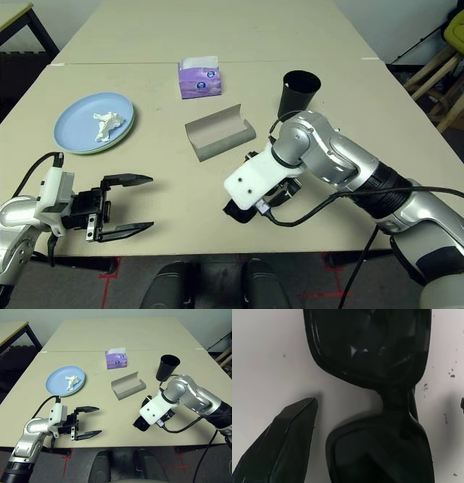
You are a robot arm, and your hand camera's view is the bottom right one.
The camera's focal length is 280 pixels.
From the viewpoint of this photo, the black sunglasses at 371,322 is 111 millimetres away.
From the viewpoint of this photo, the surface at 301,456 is 105 millimetres away.
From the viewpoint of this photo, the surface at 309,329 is 121 millimetres away.
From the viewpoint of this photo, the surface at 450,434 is 151 millimetres away.
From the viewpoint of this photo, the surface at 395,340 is 111 millimetres away.
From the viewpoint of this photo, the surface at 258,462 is 82 millimetres away.
